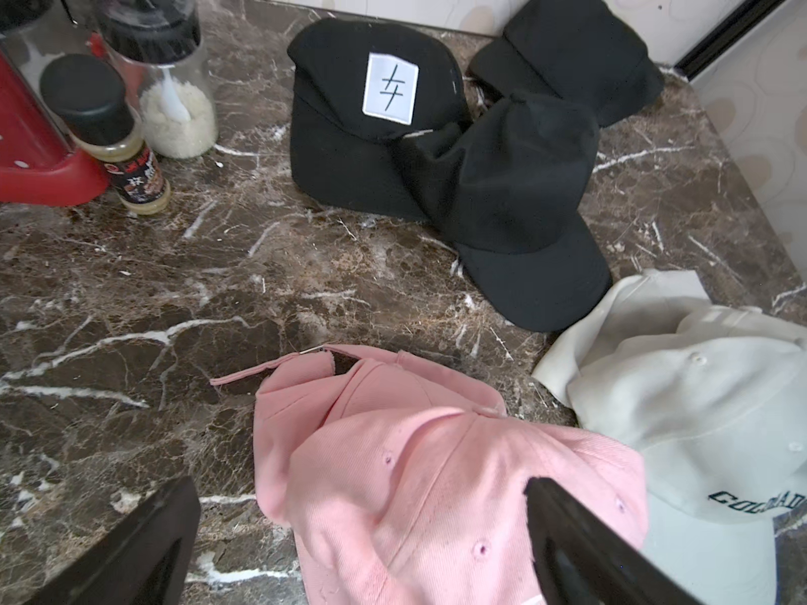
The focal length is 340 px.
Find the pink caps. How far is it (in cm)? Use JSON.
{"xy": [402, 461], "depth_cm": 15.7}
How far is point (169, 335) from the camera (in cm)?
25.4
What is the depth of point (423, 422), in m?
0.172
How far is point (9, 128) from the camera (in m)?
0.200
